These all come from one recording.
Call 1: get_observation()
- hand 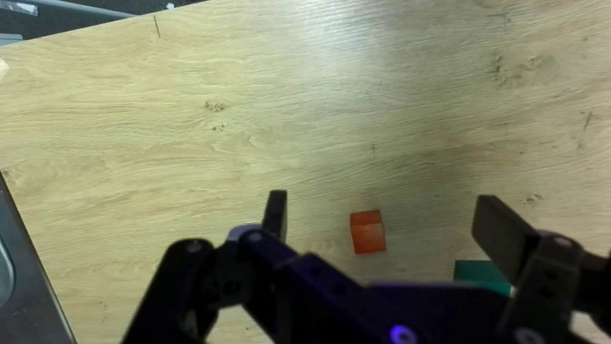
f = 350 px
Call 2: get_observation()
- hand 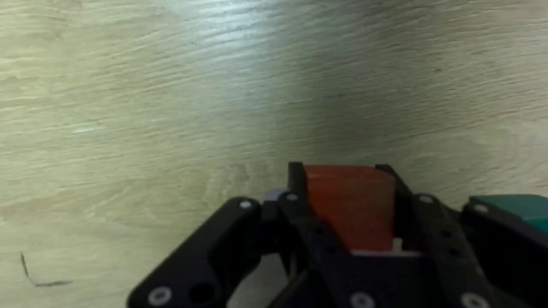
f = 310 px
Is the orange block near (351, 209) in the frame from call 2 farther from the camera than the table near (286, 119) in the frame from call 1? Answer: No.
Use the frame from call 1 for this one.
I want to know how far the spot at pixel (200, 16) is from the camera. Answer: 407 millimetres.
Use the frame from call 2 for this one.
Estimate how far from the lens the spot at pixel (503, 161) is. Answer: 229 millimetres.
